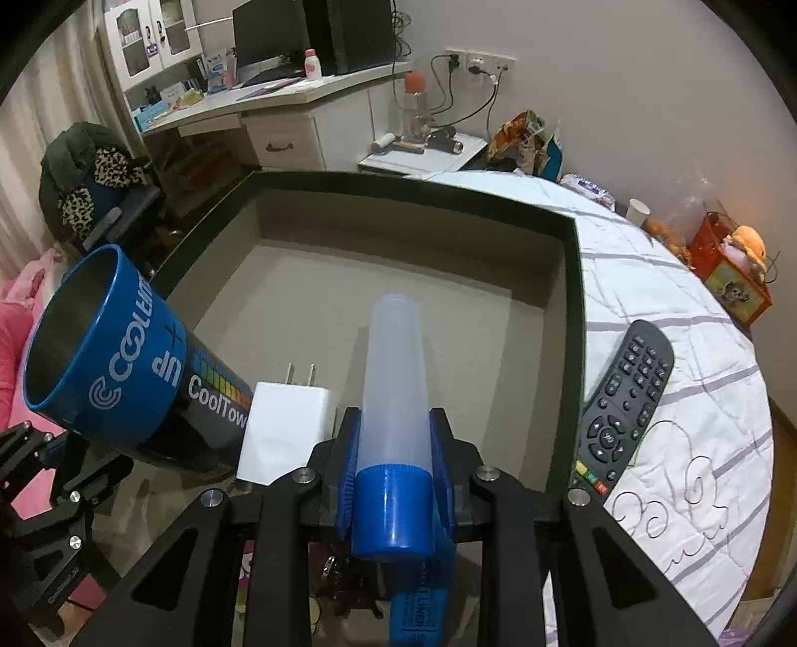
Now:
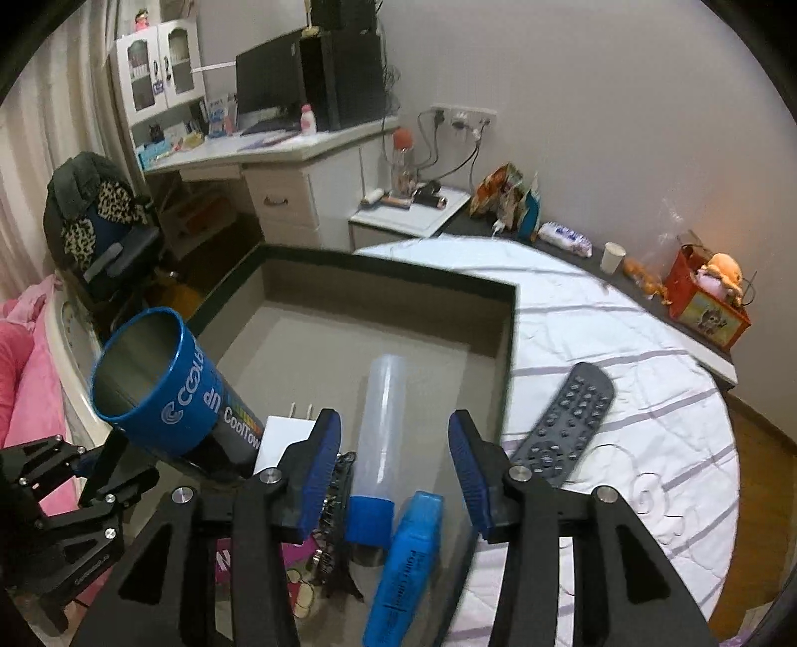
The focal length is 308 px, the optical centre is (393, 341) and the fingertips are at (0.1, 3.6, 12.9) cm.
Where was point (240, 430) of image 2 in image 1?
[216, 405]
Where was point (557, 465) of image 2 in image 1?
[618, 446]
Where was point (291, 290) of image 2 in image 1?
[293, 225]
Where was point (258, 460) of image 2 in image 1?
[246, 441]
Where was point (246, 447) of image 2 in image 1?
[228, 426]
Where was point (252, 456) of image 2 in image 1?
[237, 437]
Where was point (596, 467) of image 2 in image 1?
[655, 447]
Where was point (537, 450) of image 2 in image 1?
[597, 426]
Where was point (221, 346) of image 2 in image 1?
[206, 296]
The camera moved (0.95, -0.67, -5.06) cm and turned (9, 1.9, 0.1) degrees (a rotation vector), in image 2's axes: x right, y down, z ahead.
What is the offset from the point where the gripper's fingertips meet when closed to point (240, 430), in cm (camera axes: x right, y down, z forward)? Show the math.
Match in image 1: (216, 405)
Lens distortion: noticeable, but triangulation still works here
Corrected for the turn = (216, 405) rotated by (-9, -1.9, -0.1) degrees = (193, 460)
Disparity in x = 193 − 240 = -47 px
Pixels from centre = 193 − 393 = -200 px
Depth = (focal length × move right − pixels from centre × move ahead) ÷ disparity = (308 × 0.95 − (-200) × (-5.06)) ÷ (-47) = (292.6 − 1012) ÷ (-47) = -719.4 ÷ (-47) = 15.3 cm
Right of the camera ≈ -8.6 cm
Down from the camera ≈ 5.0 cm
From the fingertips = (right, down, depth) − fingertips = (-8.6, 5.0, 15.3) − (0.1, 3.6, 12.9) = (-8.7, 1.4, 2.4) cm
Would the fingertips close on that exact spot? no
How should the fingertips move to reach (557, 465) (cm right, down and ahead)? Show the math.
Match in image 1: (618, 446)
Lens distortion: too large to triangulate
Estimated depth ≈ 17.0 cm
Right of the camera ≈ 10.8 cm
Down from the camera ≈ 8.2 cm
From the fingertips = (right, down, depth) − fingertips = (10.8, 8.2, 17.0) − (0.1, 3.6, 12.9) = (10.7, 4.6, 4.1) cm
Would the fingertips close on that exact spot? no
